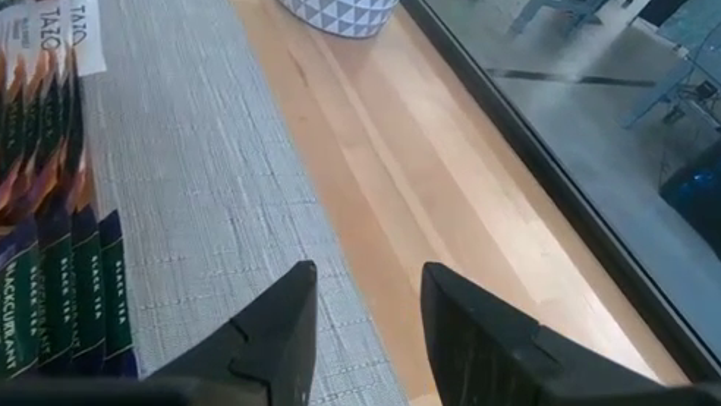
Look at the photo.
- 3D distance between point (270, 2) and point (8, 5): 24.6 cm
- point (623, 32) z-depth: 383.8 cm
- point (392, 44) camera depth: 49.7 cm
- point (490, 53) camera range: 276.2 cm
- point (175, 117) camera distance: 30.6 cm
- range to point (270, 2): 45.1 cm
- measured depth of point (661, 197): 251.4 cm
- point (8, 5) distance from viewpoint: 24.3 cm
